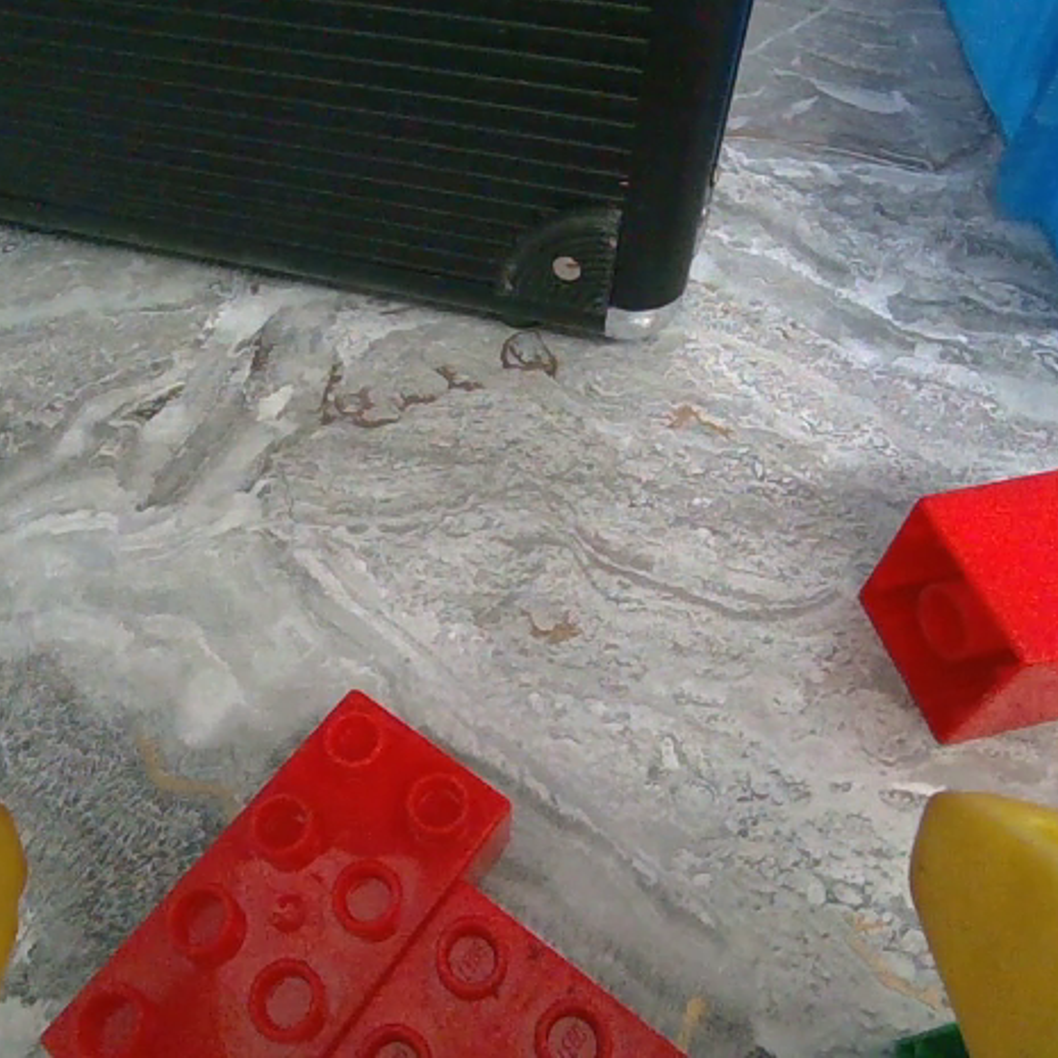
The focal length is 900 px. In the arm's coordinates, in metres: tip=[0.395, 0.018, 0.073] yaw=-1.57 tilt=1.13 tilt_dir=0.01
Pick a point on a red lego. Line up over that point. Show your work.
Red lego: pixel (478, 988)
Going straight down, the gripper lands at: (466, 937)
Gap right in the image ≈ 0.002 m
Gap up in the image ≈ -0.006 m
Image right, in the arm's axes = (cos(yaw), sin(yaw)) = (cos(-1.57), sin(-1.57)) = (0.001, -1.000)
Image up, in the arm's axes = (-sin(yaw), cos(yaw)) = (1.000, 0.001)
Move = gap right × image right + gap up × image up = 0.002 × (0.001, -1.000) + (-0.006) × (1.000, 0.001) = (-0.006, -0.002) m
New position = tip + move = (0.395, 0.018) + (-0.006, -0.002) = (0.389, 0.016) m
Length of the move = √((-0.006)² + (-0.002)²) = 0.006 m
Lined up already (within 0.02 m)? 0.006 < 0.02, so yes
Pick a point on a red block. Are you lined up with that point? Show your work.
Red block: pixel (1015, 592)
Going straight down, the gripper lands at: (466, 937)
Gap right in the image ≈ 0.085 m
Gap up in the image ≈ 0.046 m
Image right, in the arm's axes = (cos(yaw), sin(yaw)) = (cos(-1.57), sin(-1.57)) = (0.001, -1.000)
Image up, in the arm's axes = (-sin(yaw), cos(yaw)) = (1.000, 0.001)
Move = gap right × image right + gap up × image up = 0.085 × (0.001, -1.000) + 0.046 × (1.000, 0.001) = (0.046, -0.085) m
New position = tip + move = (0.395, 0.018) + (0.046, -0.085) = (0.441, -0.067) m
Length of the move = √(0.046² + (-0.085)²) = 0.097 m
Lined up (within 0.02 m)? 0.097 ≥ 0.02, so no
